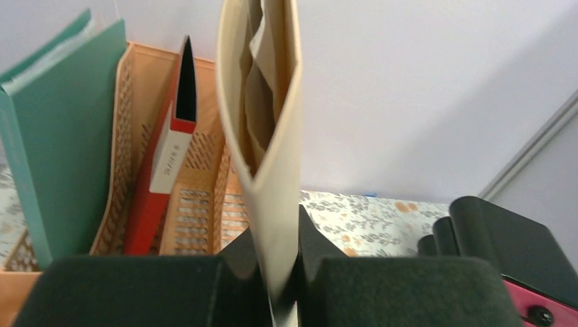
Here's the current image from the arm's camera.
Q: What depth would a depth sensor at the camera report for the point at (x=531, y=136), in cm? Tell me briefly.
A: 78.4 cm.
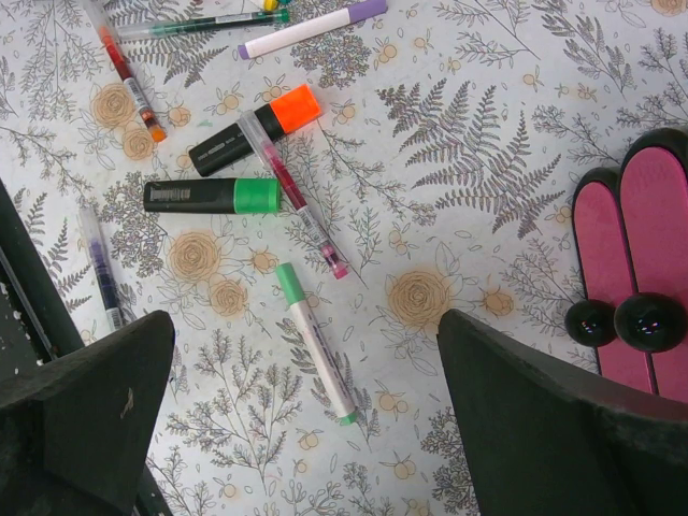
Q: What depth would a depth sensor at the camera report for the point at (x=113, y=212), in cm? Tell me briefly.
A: 35.7 cm.
